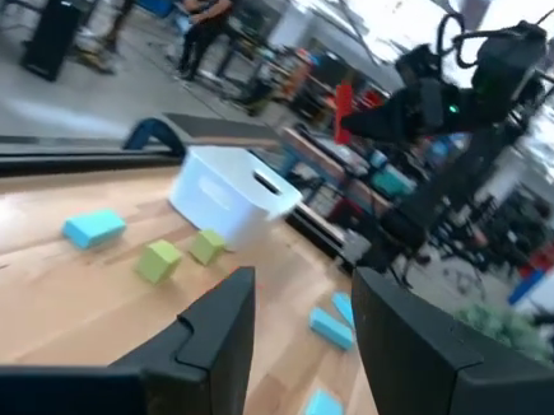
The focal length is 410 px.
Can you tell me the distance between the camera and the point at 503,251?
1663 mm

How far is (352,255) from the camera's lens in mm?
760

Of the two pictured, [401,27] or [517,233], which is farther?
[401,27]

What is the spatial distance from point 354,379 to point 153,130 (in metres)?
0.483

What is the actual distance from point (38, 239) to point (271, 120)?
14.900ft

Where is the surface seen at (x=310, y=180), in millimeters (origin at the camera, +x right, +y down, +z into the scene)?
(179, -148, 2254)

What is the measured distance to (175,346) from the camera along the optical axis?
0.064 metres

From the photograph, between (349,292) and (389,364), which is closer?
(389,364)

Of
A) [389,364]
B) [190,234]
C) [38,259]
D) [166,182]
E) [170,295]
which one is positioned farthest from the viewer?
[166,182]

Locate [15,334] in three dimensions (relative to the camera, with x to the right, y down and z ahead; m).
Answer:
(-0.173, 0.084, 0.267)

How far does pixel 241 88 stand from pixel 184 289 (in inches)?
183.91

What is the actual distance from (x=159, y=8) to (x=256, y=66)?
1291mm

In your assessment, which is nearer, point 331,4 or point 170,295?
point 170,295

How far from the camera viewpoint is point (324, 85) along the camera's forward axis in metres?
4.499

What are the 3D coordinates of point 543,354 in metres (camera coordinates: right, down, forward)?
(0.362, 0.200, 0.554)

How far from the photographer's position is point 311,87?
4.544m

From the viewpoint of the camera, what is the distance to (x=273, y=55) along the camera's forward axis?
15.343 ft

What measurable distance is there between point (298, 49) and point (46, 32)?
2.514 m

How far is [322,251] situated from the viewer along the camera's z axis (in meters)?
0.759

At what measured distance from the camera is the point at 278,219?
2.066ft

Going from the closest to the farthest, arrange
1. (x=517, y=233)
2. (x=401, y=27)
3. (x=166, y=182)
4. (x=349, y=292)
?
(x=166, y=182) → (x=349, y=292) → (x=517, y=233) → (x=401, y=27)

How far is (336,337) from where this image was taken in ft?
1.664

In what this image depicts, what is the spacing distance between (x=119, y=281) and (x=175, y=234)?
0.447 feet
